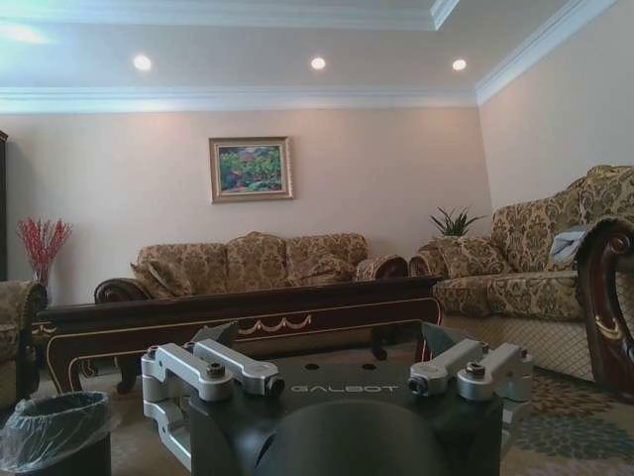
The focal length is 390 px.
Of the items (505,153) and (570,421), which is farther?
(505,153)

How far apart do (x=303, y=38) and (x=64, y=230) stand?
100.44 inches

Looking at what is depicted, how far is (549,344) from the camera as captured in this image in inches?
63.50

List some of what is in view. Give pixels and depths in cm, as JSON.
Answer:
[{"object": "trash bin", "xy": [54, 432], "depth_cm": 91.3}, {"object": "table", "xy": [249, 315], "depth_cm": 156.2}]

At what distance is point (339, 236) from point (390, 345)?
120.0 cm

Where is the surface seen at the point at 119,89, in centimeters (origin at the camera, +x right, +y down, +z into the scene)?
(-175.3, -138.3, 349.4)

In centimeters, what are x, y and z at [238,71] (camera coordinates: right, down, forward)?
(-65.7, -151.3, 343.4)

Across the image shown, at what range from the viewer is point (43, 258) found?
3122 mm

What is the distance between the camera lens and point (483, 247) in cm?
250.1

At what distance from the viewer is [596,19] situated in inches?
109.29

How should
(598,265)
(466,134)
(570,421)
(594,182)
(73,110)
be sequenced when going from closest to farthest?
(570,421) → (598,265) → (594,182) → (73,110) → (466,134)

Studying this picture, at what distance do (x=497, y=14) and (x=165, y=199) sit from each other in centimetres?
313.4

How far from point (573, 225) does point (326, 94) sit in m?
2.576

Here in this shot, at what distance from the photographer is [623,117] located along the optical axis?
2629 millimetres

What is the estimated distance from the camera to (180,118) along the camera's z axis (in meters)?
3.611

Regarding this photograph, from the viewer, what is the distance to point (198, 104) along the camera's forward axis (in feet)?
11.993

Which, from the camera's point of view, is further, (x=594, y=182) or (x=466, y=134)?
(x=466, y=134)

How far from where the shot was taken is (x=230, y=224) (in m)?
3.567
